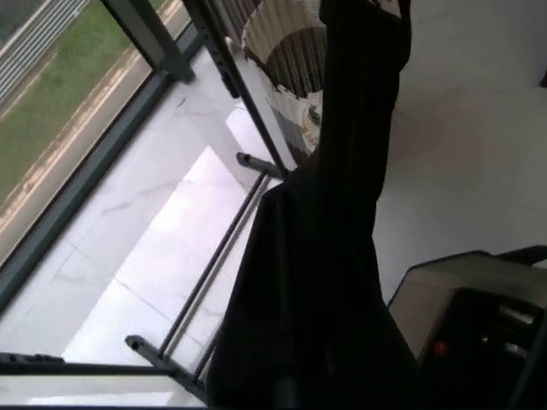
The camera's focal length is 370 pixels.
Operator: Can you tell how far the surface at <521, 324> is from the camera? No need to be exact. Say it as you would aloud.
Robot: Sixty-six centimetres
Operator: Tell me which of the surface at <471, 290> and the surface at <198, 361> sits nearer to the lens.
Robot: The surface at <471, 290>
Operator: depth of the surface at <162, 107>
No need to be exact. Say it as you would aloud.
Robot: One hundred three centimetres
